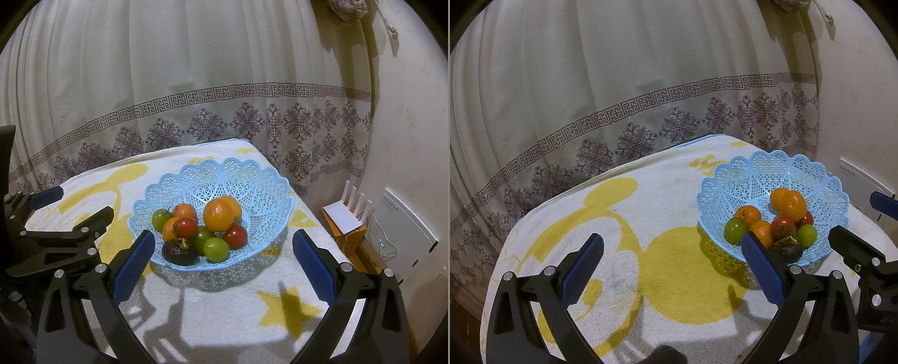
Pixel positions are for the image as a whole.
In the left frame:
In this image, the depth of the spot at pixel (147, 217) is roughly 8.9 inches.
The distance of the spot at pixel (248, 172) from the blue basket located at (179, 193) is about 4.8 inches.
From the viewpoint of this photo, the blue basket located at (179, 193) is 11.5 inches away.
